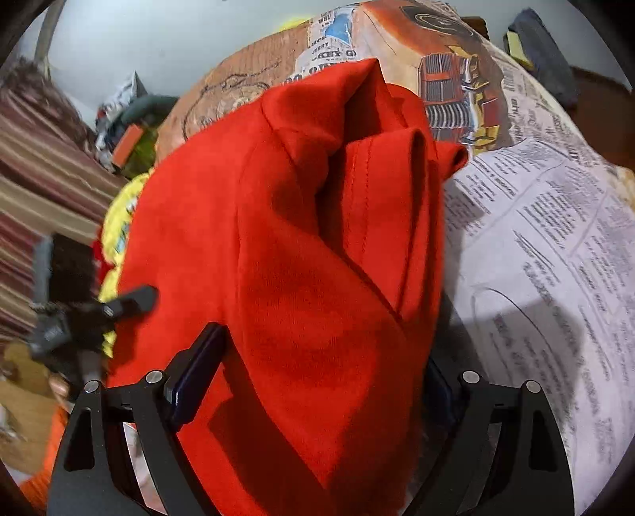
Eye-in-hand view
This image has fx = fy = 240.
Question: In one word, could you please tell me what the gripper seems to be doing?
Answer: Grasping

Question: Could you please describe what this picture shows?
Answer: A bunched-up piece of red fabric sits between the black jaws of a gripper, above a surface covered with printed newspaper, with other cloths and items in the background.

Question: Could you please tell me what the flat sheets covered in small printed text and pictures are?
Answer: Sheets of newspaper

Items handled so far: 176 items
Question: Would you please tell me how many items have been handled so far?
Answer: So far, 176 items have been handled.

Question: Find the distance between the yellow patterned cloth at (119, 222) and the camera.
Answer: 18.5 inches

